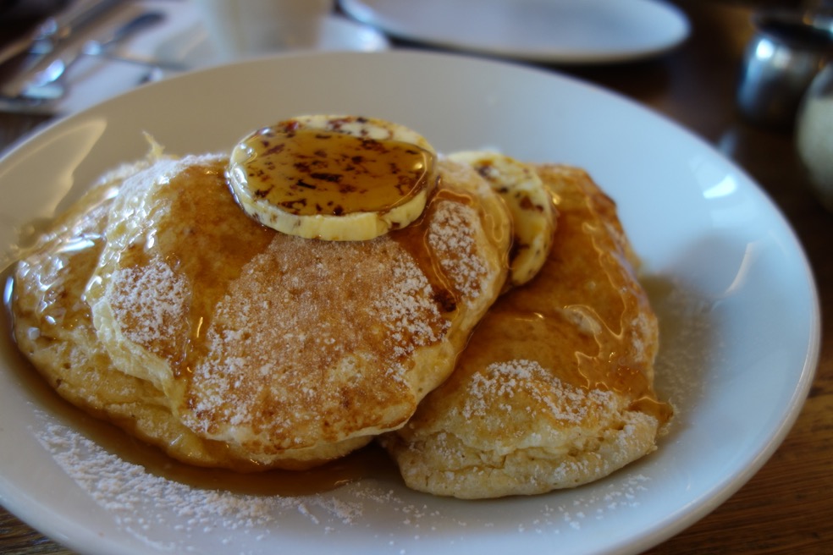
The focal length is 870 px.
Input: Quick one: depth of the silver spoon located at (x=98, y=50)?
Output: 41.4 cm
